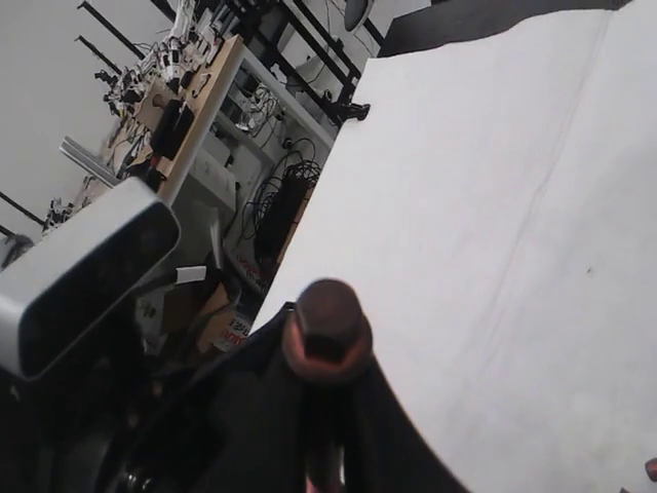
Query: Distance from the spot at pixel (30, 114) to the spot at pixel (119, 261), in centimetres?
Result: approx. 270.2 cm
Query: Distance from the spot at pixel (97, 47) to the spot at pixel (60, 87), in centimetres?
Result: approx. 27.0 cm
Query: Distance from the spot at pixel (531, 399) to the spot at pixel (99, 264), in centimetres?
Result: approx. 27.8 cm
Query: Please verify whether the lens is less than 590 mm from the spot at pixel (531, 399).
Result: yes
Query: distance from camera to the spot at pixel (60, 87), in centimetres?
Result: approx. 248.7 cm
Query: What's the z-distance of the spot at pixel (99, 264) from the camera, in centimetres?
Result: approx. 16.7 cm
